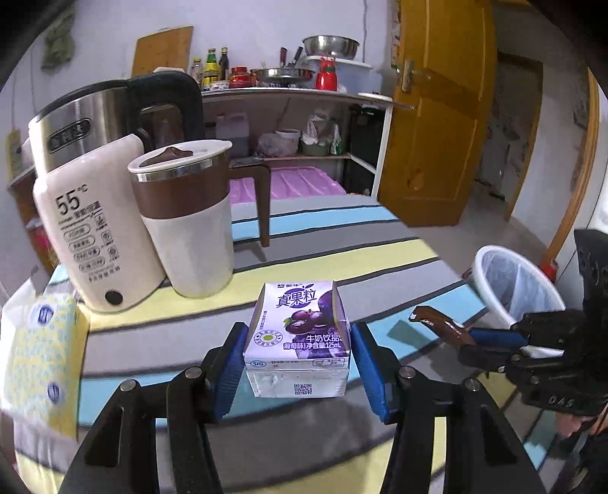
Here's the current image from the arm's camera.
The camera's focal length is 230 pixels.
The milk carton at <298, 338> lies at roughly 4.3 in from the camera.
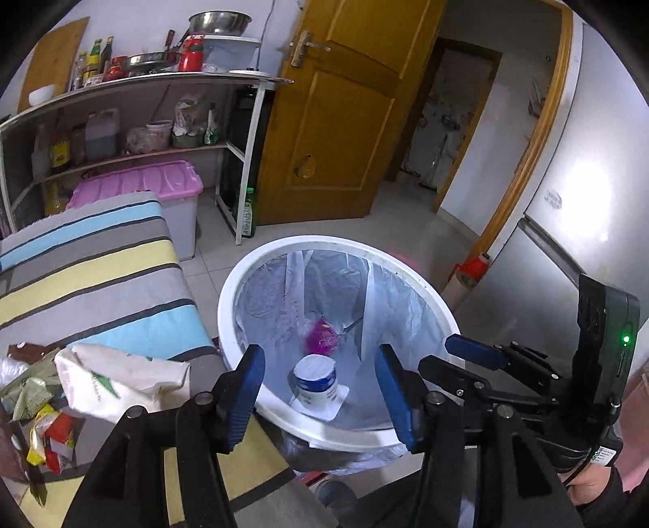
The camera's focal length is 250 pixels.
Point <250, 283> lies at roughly 9.7 in from the camera.
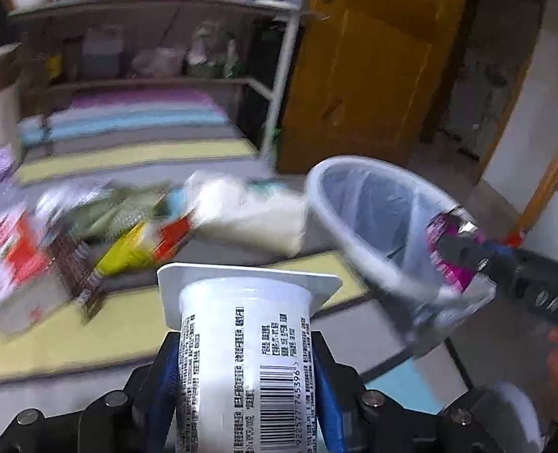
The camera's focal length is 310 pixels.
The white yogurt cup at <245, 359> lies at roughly 3.3 in from the camera.
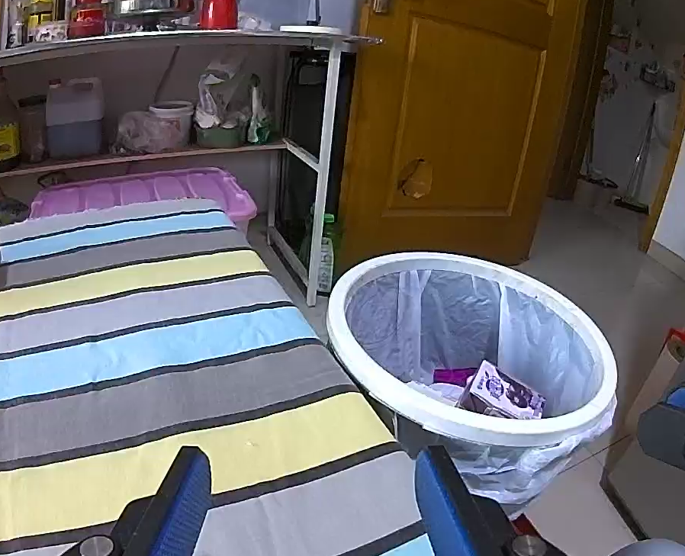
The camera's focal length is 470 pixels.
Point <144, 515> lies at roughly 3.1 in from the camera.
